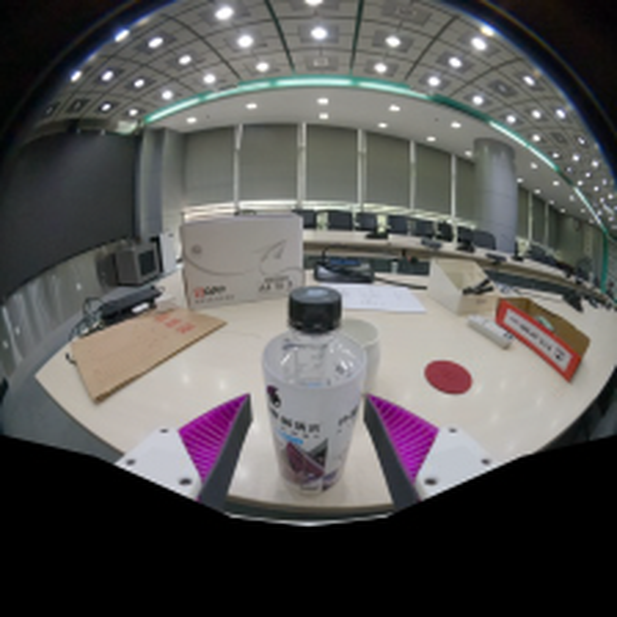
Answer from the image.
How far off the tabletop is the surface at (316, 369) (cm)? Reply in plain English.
Its height is 15.4 centimeters.
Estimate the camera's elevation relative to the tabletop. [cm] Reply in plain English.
It's 23.4 centimeters up.
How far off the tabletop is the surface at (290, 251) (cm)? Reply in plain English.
Its height is 12.9 centimeters.
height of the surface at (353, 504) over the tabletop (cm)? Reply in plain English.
It's 0.0 centimeters up.
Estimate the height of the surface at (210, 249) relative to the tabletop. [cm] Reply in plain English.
Its height is 15.3 centimeters.
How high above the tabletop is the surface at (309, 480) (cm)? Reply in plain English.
It's 4.1 centimeters up.
